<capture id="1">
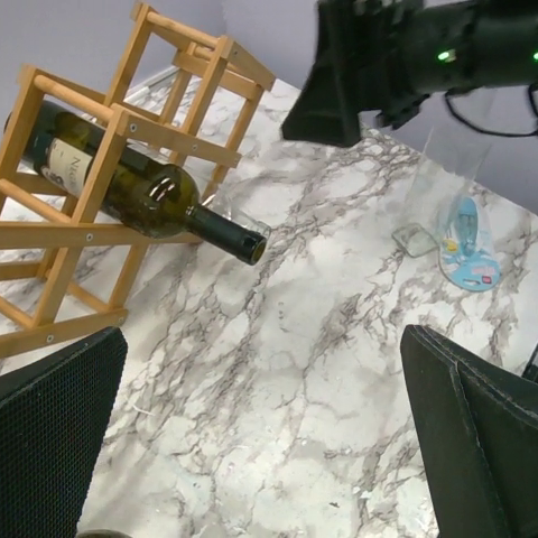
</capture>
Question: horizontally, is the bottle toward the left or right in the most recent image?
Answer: left

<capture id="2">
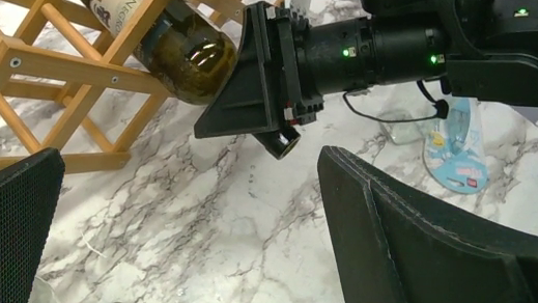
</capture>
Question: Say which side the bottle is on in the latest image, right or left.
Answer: left

